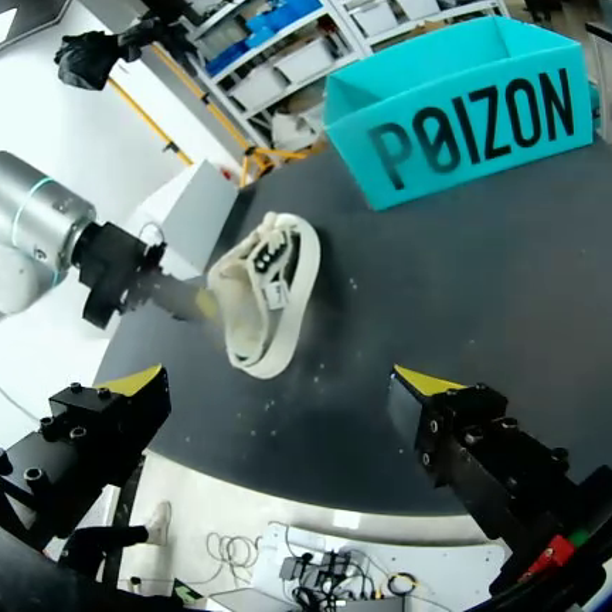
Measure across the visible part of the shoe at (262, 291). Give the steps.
Physical size: about 13.8 cm
Endpoints: (209, 276), (307, 305)
Size in pixels = sqrt((307 - 209)^2 + (305 - 276)^2) = 102 px
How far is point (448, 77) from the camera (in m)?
0.252
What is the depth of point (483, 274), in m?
0.269
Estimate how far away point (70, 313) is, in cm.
135.1
